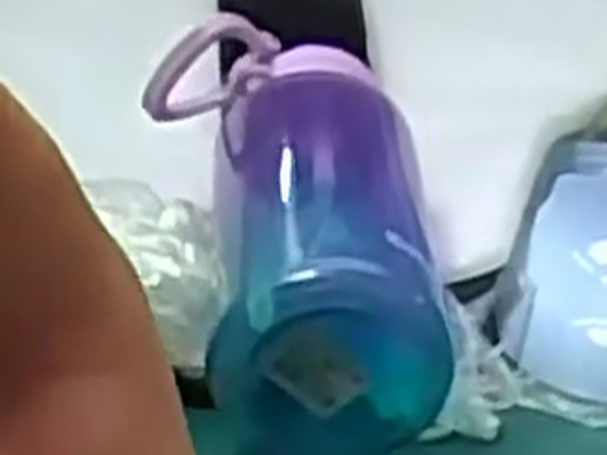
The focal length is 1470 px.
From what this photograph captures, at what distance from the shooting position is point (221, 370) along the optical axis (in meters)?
0.52

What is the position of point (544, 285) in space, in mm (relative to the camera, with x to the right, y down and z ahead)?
(100, 24, 611)

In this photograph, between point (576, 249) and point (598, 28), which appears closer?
point (576, 249)

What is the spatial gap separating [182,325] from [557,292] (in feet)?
0.51

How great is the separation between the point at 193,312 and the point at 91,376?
0.41m

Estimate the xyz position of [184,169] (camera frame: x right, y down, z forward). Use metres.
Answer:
(-0.087, -0.042, 1.077)

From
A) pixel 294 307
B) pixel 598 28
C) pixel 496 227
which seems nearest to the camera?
pixel 294 307

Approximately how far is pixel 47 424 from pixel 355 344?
33.5cm

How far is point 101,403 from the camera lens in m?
0.18

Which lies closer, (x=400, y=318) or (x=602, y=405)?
(x=400, y=318)

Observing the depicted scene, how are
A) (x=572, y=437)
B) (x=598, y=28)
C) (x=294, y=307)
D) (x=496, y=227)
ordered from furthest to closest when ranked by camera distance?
(x=598, y=28) > (x=496, y=227) > (x=572, y=437) > (x=294, y=307)

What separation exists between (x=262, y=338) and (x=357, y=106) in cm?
17.6

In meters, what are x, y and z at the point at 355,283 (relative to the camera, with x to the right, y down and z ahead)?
(0.018, 0.019, 0.497)

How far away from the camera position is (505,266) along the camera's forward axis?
0.62 meters

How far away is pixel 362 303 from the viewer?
497 millimetres

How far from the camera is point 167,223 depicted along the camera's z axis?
2.048ft

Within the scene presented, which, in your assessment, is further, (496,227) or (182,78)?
(496,227)

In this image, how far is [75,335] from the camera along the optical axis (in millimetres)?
175

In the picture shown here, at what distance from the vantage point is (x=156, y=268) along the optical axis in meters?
0.59

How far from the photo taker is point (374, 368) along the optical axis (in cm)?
51.5

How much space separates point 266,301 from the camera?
496 mm

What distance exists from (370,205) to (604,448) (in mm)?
132

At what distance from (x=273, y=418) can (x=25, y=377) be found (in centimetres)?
36.0
